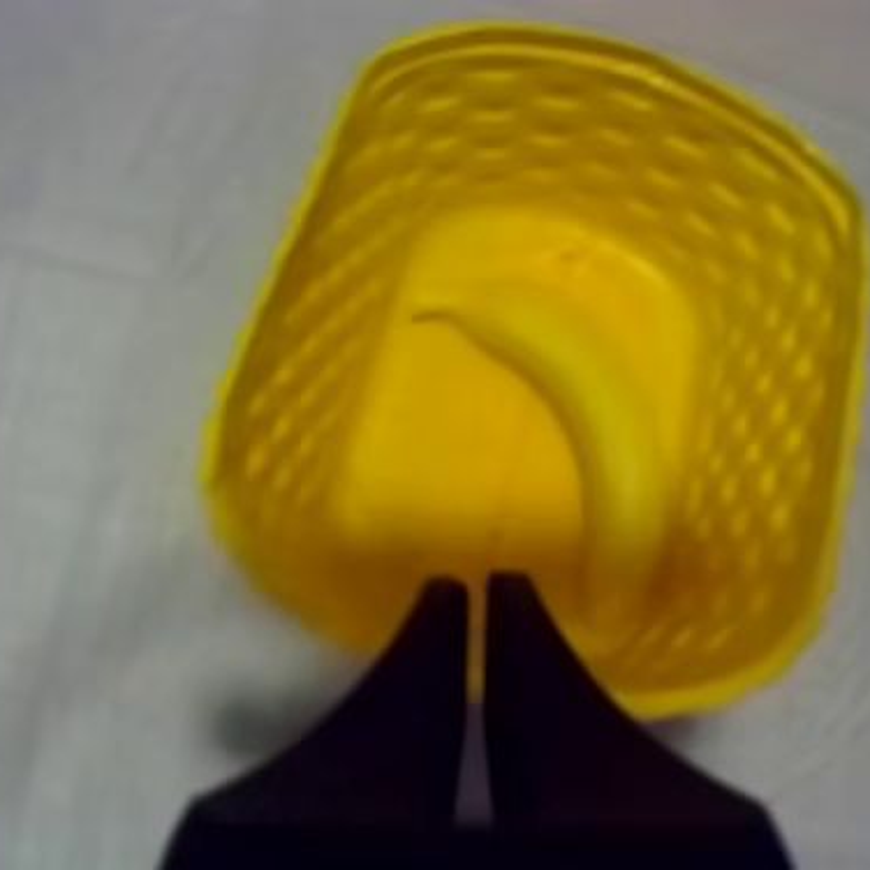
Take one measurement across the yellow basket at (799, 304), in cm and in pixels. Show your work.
Real size ≈ 18.2 cm
Opposite edges: (261, 292), (860, 434)
Size in the image = sqrt((860 - 261)^2 + (434 - 292)^2) = 616 px
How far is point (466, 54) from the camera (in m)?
0.286
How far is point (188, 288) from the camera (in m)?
0.350
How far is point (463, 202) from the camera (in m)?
0.355
